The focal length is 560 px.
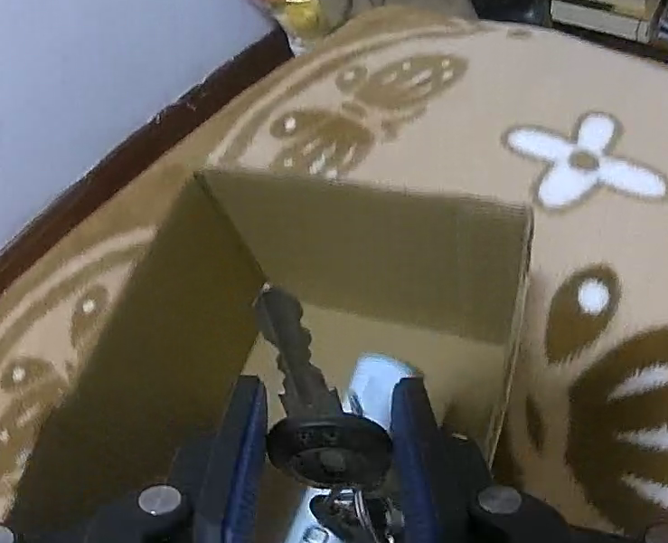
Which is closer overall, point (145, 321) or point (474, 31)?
point (145, 321)

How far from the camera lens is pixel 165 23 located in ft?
3.556

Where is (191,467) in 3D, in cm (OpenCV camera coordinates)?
(-2.5, 3.4, 9.0)

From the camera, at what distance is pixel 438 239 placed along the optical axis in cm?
21.1

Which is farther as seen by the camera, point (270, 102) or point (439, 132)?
point (270, 102)

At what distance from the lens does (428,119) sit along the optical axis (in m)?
0.389

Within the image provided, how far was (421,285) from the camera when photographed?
0.247 m

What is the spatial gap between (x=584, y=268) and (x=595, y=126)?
0.121 meters

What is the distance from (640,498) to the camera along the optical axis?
20.7 cm

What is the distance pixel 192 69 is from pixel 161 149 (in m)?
0.199

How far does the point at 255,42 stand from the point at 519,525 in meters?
1.341

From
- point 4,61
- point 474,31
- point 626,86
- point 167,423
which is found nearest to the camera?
point 167,423

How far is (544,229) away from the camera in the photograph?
0.300 metres

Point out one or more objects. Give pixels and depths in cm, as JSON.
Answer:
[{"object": "keys", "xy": [321, 436], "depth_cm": 11.6}]

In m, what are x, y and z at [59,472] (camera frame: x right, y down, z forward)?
(-0.102, 0.076, 0.181)

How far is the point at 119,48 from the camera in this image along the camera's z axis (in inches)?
41.27

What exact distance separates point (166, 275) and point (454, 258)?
0.118 m

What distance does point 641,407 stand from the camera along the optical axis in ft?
0.751
